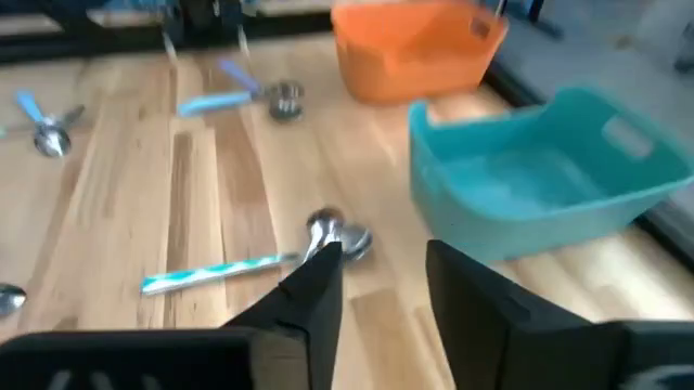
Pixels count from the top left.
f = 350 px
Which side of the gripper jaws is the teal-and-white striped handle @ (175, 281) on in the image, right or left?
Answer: left
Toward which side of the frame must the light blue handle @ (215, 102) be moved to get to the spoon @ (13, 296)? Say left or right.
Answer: left
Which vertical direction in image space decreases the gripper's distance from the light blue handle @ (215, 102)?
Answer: up
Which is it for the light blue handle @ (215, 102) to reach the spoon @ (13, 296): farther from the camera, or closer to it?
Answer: closer
